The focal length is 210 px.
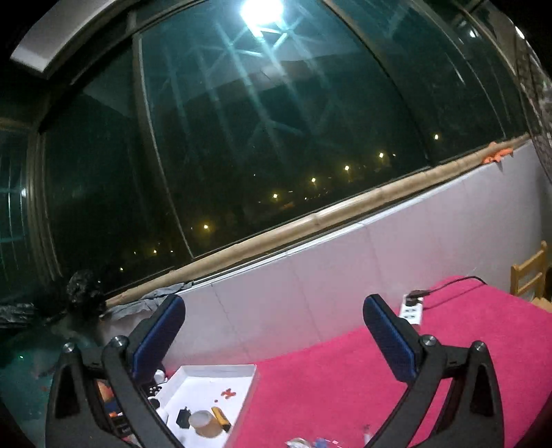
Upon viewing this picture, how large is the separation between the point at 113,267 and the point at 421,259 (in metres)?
0.964

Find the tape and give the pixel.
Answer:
(205,424)

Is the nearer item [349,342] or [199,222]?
[349,342]

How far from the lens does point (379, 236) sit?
45.6cm

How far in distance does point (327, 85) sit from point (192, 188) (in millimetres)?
584

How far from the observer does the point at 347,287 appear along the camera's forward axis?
466 mm

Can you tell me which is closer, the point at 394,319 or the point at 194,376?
the point at 394,319

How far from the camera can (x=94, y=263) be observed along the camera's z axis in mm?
582

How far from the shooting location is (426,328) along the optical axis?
32.9 centimetres

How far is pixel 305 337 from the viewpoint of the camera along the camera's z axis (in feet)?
1.569

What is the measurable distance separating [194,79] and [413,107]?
0.807 meters

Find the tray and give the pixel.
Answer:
(248,379)

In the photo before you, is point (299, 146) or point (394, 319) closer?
point (394, 319)

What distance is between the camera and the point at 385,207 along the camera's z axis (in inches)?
19.47

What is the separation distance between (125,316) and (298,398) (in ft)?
1.784

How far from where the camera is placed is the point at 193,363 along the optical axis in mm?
506

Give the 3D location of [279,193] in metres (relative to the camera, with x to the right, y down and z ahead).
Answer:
(0.017, -0.119, 0.635)

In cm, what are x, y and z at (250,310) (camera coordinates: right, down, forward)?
(-5.5, 18.4, 48.1)

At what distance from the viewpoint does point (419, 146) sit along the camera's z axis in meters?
0.569
